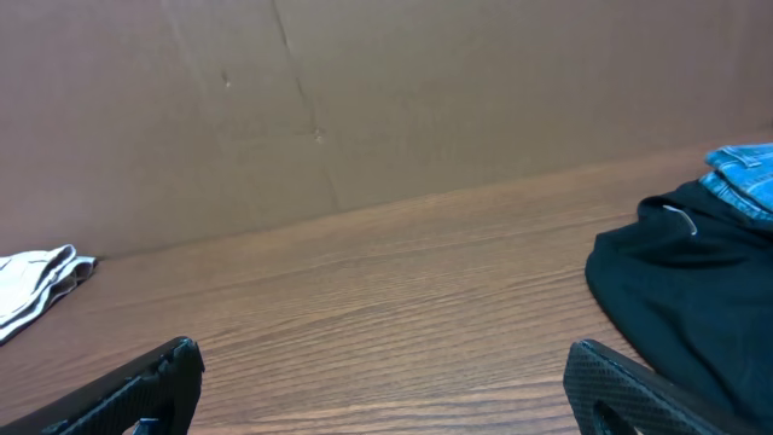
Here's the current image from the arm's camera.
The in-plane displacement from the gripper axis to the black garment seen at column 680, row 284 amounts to 24.3 centimetres right and 11.3 centimetres down.
